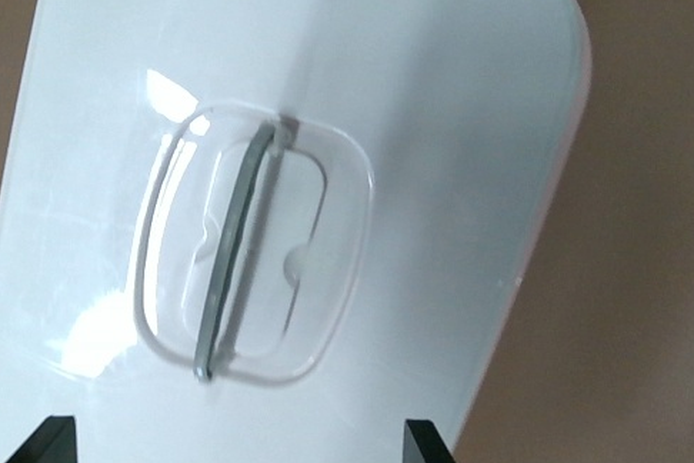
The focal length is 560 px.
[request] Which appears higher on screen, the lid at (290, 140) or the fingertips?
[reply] the lid at (290, 140)
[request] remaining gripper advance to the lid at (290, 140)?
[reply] ~10.3 cm
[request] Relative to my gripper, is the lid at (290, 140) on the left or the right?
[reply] right
